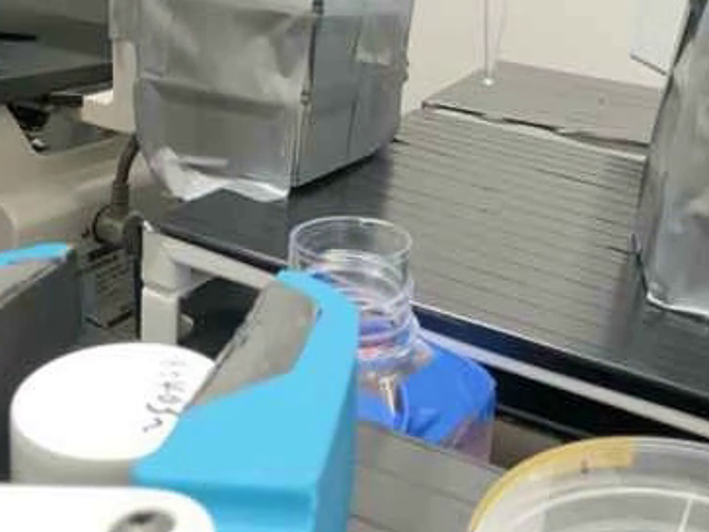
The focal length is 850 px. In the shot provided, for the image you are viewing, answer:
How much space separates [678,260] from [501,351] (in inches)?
2.94

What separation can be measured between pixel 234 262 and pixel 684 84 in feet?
0.549

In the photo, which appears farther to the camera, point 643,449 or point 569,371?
point 569,371

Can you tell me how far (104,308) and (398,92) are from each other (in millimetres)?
200

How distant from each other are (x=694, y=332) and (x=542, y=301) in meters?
0.051

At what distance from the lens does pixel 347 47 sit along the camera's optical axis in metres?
0.361

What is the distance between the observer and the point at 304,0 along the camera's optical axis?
1.084ft

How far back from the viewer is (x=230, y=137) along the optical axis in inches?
14.36

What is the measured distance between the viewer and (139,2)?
365 millimetres

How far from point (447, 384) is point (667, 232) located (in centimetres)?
10.3

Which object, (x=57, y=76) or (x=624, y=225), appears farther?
(x=57, y=76)

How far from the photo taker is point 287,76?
0.344 m

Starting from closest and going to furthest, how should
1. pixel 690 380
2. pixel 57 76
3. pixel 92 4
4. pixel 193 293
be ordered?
pixel 690 380 < pixel 193 293 < pixel 57 76 < pixel 92 4

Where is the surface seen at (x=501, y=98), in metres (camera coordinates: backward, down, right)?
(-0.595, -0.120, 0.105)

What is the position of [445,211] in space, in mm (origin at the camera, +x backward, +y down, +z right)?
(-363, -24, 39)

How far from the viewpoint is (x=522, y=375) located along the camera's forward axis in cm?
26.5

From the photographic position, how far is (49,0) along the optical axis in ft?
4.263

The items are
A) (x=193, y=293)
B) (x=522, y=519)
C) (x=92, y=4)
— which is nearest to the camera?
(x=522, y=519)

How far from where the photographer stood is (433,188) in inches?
15.42

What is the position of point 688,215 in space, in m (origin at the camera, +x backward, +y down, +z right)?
(-0.280, -0.017, 0.113)

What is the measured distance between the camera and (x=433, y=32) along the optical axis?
124.1 centimetres

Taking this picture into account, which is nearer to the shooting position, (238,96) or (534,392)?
(534,392)

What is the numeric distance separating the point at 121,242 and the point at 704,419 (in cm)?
32.6
